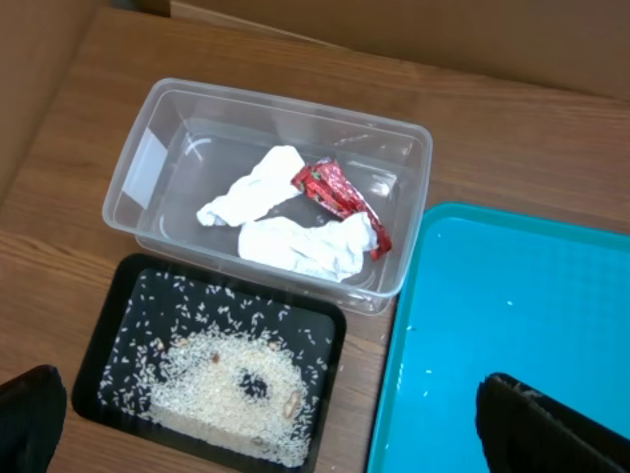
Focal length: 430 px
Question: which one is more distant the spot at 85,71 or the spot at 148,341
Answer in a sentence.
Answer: The spot at 85,71 is further.

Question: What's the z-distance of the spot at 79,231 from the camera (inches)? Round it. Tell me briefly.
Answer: Depth: 21 inches.

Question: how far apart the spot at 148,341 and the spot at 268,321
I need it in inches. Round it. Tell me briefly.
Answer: 6 inches

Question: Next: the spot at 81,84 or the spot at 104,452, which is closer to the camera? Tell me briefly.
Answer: Closer: the spot at 104,452

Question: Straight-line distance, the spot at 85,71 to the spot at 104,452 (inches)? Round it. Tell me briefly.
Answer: Roughly 20 inches in a straight line.

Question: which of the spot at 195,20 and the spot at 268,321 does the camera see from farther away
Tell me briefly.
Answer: The spot at 195,20, I'd say.

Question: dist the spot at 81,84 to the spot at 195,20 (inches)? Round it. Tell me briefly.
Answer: Best guess: 8 inches.

